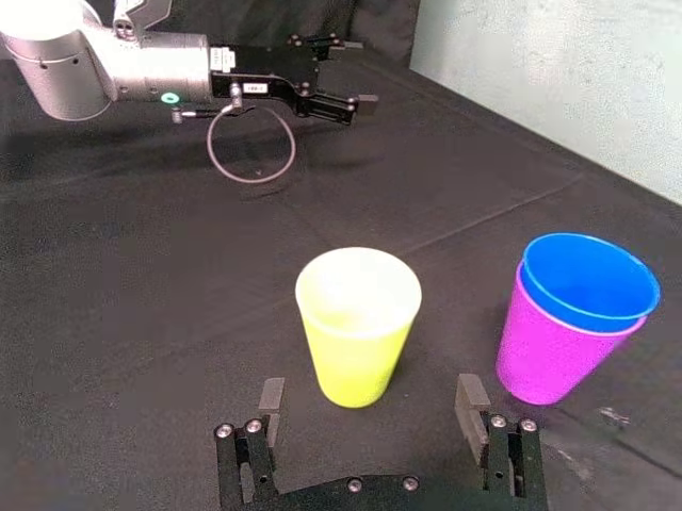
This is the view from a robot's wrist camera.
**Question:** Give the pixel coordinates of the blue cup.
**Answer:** (588, 279)

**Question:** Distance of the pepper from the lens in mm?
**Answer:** not in view

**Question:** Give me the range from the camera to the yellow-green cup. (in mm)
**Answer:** 256 millimeters

